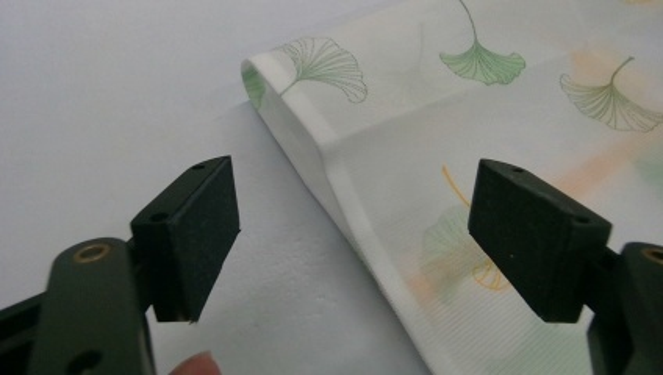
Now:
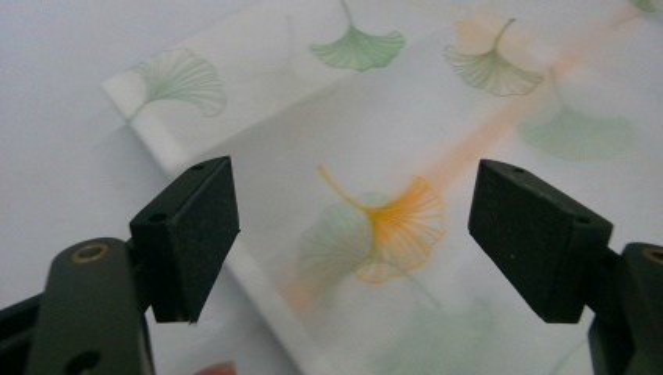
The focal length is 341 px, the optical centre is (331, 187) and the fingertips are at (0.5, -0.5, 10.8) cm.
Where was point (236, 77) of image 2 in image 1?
[372, 72]
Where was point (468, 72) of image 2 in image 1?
[583, 102]
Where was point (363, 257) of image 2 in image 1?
[482, 261]
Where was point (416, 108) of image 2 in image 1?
[535, 128]
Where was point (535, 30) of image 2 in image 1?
[655, 72]
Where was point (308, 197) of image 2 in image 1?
[433, 196]
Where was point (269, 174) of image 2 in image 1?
[399, 168]
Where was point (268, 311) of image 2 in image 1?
[395, 297]
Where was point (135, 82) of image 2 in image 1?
[284, 61]
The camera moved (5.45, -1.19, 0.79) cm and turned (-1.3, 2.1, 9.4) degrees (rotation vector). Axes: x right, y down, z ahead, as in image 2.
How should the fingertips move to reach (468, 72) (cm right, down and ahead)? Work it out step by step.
Match in image 1: (583, 102)
Lens distortion: small
With the camera's turn undone = (583, 102) rotated by (1.3, -2.1, -9.4) degrees = (549, 58)
Disparity in x = 549 - 468 = 81 px
Pixels from centre = 549 - 331 = 218 px
Depth = (focal length * move right - pixels from centre * move ahead) / disparity = (341 * 5.45 - 218 * 0.79) / 81 = (1858.45 - 172.22) / 81 = 1686.23 / 81 = 20.8 cm
Right of the camera = (x - centre x) * depth / focal length = (468 - 331) * 20.8 / 341 = 8.4 cm
Down from the camera = (y - centre y) * depth / focal length = (72 - 187) * 20.8 / 341 = -7.0 cm
Offset = (right, down, depth) - fingertips = (8.4, -7.0, 20.8) - (0.5, -0.5, 10.8) = (7.9, -6.5, 10.0) cm
Between the fingers? no
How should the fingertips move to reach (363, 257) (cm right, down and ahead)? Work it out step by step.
Match in image 1: (482, 261)
Lens distortion: small
With the camera's turn undone = (482, 261) rotated by (1.3, -2.1, -9.4) degrees = (476, 228)
Disparity in x = 476 - 363 = 113 px
Pixels from centre = 476 - 331 = 145 px
Depth = (focal length * move right - pixels from centre * move ahead) / disparity = (341 * 5.45 - 145 * 0.79) / 113 = (1858.45 - 114.55) / 113 = 1743.9 / 113 = 15.4 cm
Right of the camera = (x - centre x) * depth / focal length = (363 - 331) * 15.4 / 341 = 1.4 cm
Down from the camera = (y - centre y) * depth / focal length = (257 - 187) * 15.4 / 341 = 3.2 cm
Offset = (right, down, depth) - fingertips = (1.4, 3.2, 15.4) - (0.5, -0.5, 10.8) = (0.9, 3.7, 4.6) cm
Between the fingers? no
